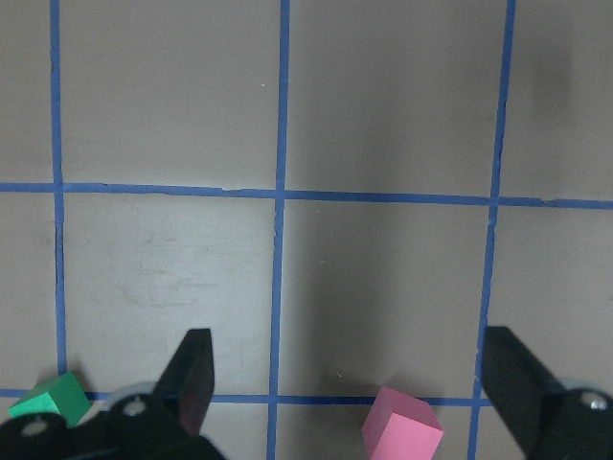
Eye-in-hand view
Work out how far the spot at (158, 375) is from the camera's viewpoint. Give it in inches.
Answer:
20.0 inches.
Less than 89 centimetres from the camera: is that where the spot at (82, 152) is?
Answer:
Yes.
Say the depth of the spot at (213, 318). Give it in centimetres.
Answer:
50.2 centimetres.
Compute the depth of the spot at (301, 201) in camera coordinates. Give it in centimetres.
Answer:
49.0 centimetres.
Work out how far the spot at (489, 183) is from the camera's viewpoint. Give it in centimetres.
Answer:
49.6 centimetres.
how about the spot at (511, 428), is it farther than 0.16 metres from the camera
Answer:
No.
